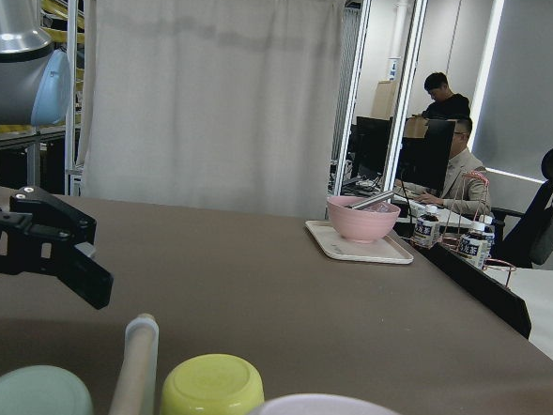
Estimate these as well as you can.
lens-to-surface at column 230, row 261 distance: 91.0 cm
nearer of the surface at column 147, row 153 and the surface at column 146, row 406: The surface at column 146, row 406
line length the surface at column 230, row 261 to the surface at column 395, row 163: 68.6 cm
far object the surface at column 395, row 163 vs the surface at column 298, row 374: The surface at column 395, row 163
